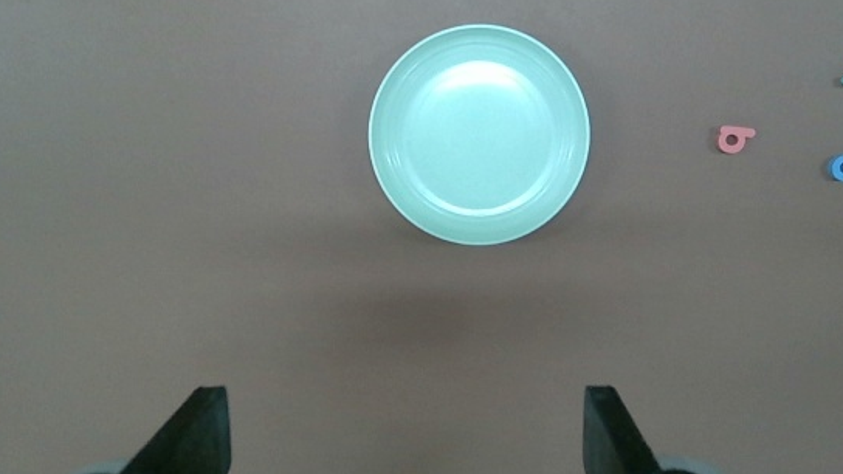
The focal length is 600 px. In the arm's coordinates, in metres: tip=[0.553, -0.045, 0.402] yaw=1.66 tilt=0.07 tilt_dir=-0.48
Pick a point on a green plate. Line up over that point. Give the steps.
Green plate: pixel (478, 137)
Where the gripper would land: (453, 174)
Gap right in the picture ≈ 0.023 m
Gap up in the picture ≈ 0.034 m
Picture right, in the arm's axes = (cos(yaw), sin(yaw)) = (cos(1.66), sin(1.66)) = (-0.089, 0.996)
Picture up, in the arm's axes = (-sin(yaw), cos(yaw)) = (-0.996, -0.089)
Move = gap right × picture right + gap up × picture up = 0.023 × (-0.089, 0.996) + 0.034 × (-0.996, -0.089) = (-0.036, 0.020) m
Target = tip + move = (0.553, -0.045) + (-0.036, 0.020) = (0.517, -0.025) m
Distance to move = √((-0.036)² + 0.020²) = 0.041 m
Lined up already (within 0.02 m)? 0.041 ≥ 0.02, so no
